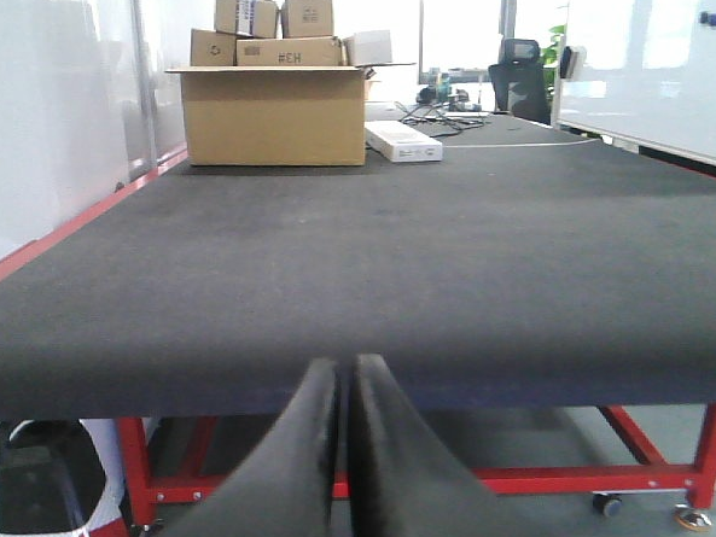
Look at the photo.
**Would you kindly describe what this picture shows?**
A large dark-topped table with a red frame has cardboard boxes, a flat white object and cables towards its far end, with white panels on both sides and a dark office chair in the background.

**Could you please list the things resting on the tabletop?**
Cardboard boxes, a flat white object, cables

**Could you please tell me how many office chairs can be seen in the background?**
One

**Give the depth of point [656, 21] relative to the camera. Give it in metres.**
1.61 m

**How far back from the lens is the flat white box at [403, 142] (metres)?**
1.59 m

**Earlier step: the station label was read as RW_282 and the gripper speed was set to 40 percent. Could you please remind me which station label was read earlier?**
The station label was read as RW_282.

